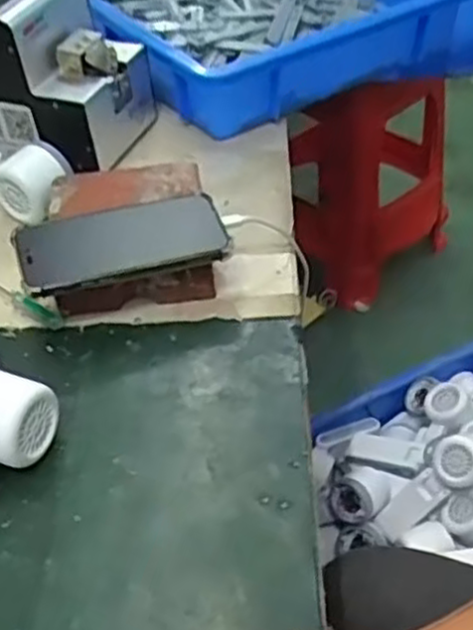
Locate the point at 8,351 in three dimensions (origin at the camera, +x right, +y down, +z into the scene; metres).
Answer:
(-0.175, 0.029, 0.587)

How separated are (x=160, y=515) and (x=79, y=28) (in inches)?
19.45

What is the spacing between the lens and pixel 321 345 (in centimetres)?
177.9

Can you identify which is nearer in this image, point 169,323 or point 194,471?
point 194,471

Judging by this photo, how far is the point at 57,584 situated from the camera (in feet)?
1.448

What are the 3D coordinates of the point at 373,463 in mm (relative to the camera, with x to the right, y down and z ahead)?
(172, 186, 924)

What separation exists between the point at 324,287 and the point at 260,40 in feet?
2.881

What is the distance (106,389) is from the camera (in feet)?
1.839

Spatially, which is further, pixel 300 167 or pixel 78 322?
pixel 300 167

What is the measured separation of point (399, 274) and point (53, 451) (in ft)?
4.423

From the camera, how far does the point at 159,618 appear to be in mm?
421

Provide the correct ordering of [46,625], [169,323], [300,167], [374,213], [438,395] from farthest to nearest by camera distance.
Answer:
[300,167] → [374,213] → [438,395] → [169,323] → [46,625]

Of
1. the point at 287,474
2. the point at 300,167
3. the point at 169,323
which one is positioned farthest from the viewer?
the point at 300,167

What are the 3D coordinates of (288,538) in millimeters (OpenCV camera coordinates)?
(32, 138, 451)

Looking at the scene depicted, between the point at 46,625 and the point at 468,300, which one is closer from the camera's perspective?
the point at 46,625

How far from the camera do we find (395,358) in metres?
1.826

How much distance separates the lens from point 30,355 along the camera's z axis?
59.0 centimetres

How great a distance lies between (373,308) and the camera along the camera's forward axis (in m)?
1.731

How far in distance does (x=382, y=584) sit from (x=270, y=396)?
6.36 inches

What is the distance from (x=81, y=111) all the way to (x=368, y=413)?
56.9 centimetres

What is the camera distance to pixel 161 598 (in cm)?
43.1

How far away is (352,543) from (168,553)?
18.53 inches

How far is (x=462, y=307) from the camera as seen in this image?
179.1cm
